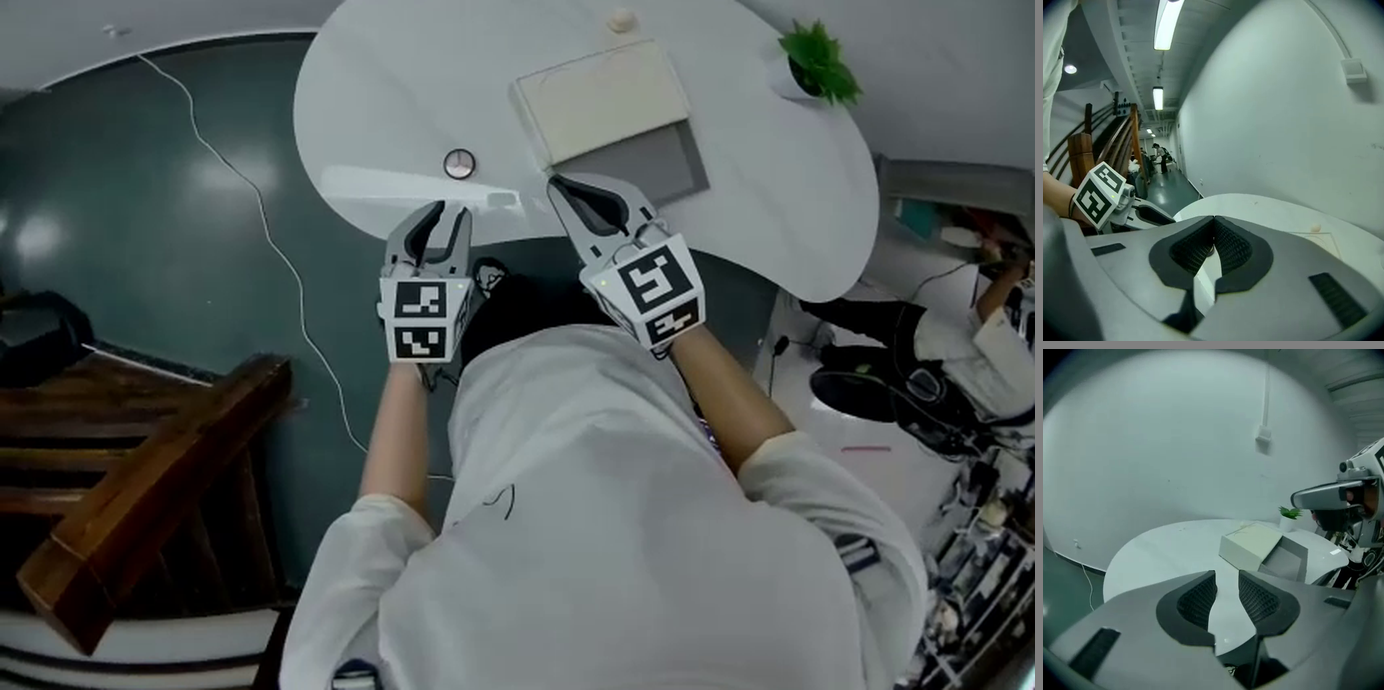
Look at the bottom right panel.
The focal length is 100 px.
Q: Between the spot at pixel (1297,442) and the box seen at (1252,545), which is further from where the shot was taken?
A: The spot at pixel (1297,442).
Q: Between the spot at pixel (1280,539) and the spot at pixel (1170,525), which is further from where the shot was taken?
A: The spot at pixel (1170,525).
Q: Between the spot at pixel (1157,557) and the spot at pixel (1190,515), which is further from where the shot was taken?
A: The spot at pixel (1190,515).
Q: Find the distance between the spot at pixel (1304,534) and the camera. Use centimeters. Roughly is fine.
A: About 53 cm.
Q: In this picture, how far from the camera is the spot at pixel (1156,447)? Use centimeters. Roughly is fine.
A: About 47 cm.
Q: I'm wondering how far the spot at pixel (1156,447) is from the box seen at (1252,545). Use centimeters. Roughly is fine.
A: About 69 cm.
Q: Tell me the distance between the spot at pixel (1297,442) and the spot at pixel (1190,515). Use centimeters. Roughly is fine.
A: About 98 cm.
